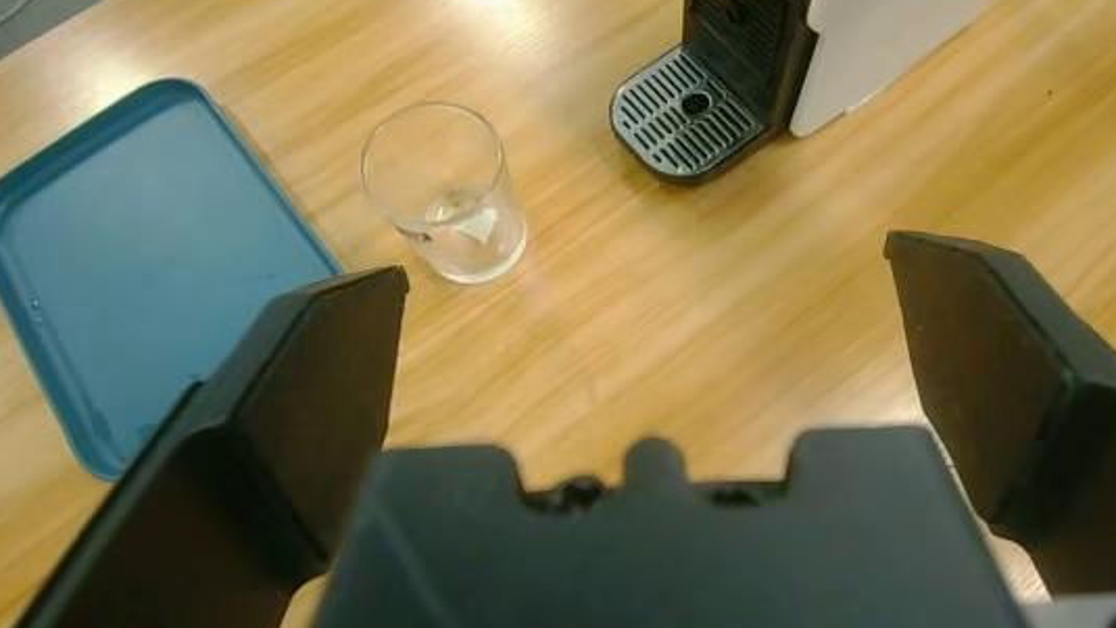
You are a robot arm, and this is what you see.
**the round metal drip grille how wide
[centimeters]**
8.3 cm

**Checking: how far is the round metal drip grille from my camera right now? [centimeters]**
38.7 cm

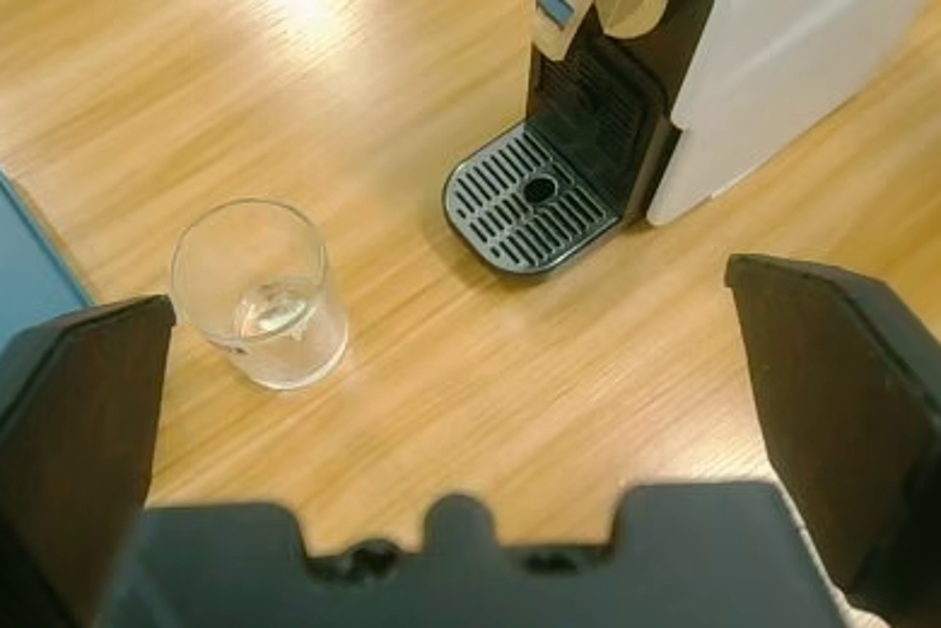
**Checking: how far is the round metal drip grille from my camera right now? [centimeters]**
39.8 cm

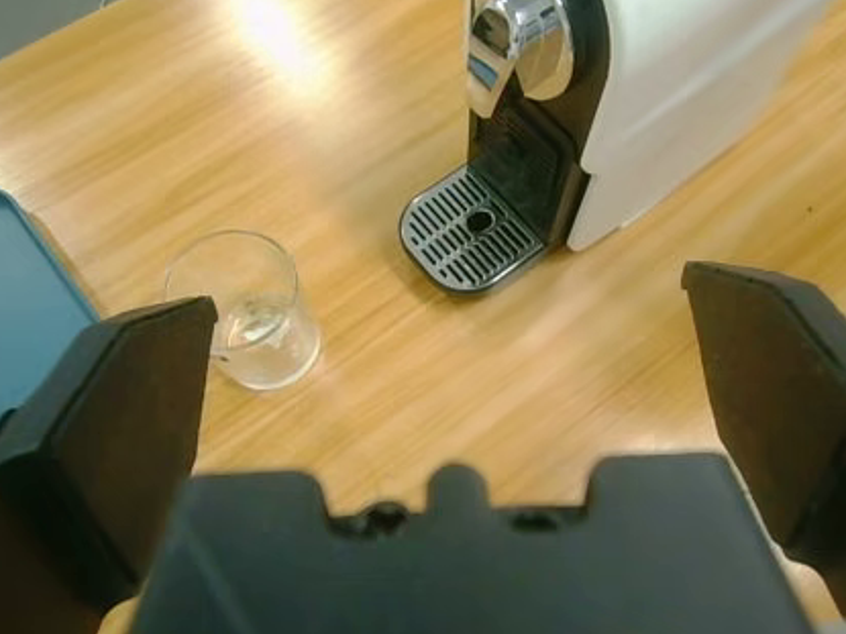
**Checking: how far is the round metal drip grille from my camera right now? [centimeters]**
40.5 cm

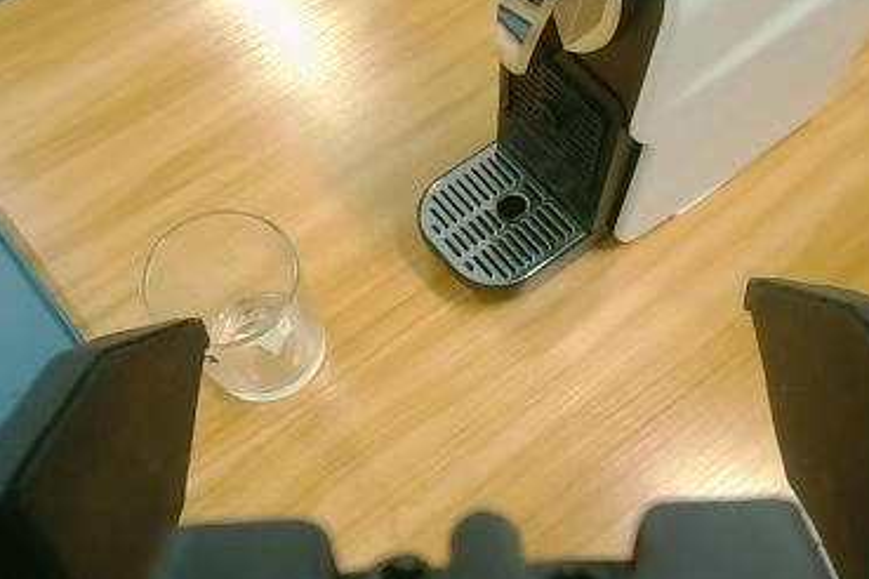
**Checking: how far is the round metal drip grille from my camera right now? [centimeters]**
40.1 cm

